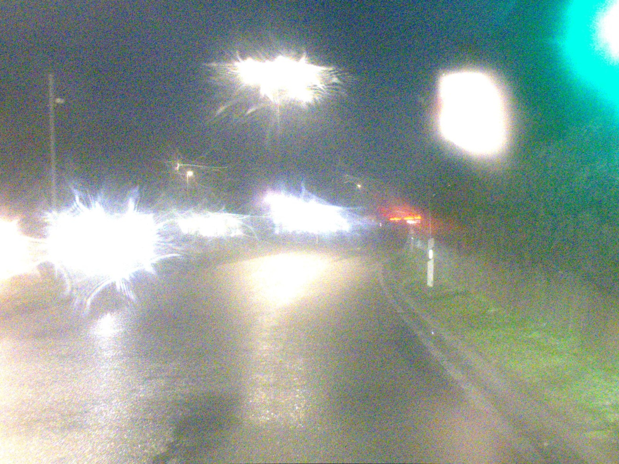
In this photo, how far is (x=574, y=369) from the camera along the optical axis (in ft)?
39.2

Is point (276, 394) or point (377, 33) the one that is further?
point (377, 33)

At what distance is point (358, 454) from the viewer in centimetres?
877

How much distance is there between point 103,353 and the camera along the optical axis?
50.3 ft

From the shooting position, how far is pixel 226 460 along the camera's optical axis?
8581 millimetres

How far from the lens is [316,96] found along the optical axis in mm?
68834

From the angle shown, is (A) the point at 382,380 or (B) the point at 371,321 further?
(B) the point at 371,321

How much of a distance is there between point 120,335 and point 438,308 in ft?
21.6

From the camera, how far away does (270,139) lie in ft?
226

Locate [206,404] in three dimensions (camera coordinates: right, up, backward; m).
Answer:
(-0.87, -1.44, -11.20)

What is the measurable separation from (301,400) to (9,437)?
9.66 feet

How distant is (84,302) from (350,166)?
1755 inches

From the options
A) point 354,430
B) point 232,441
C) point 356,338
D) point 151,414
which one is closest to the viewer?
point 232,441

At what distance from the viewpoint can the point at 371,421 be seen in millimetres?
10302

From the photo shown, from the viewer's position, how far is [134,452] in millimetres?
8865

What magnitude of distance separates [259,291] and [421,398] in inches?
2259

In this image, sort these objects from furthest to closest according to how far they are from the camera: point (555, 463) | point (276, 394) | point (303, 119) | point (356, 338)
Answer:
1. point (303, 119)
2. point (356, 338)
3. point (276, 394)
4. point (555, 463)

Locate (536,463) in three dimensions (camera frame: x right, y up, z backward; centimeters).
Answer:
(145, -147, -848)

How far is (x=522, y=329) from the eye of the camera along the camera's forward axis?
629 inches

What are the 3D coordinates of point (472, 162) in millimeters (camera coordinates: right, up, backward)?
(2808, 1188, -22727)

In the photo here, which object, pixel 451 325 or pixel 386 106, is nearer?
pixel 451 325

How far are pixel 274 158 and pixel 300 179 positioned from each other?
5.63ft

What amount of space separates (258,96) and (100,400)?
57975 mm
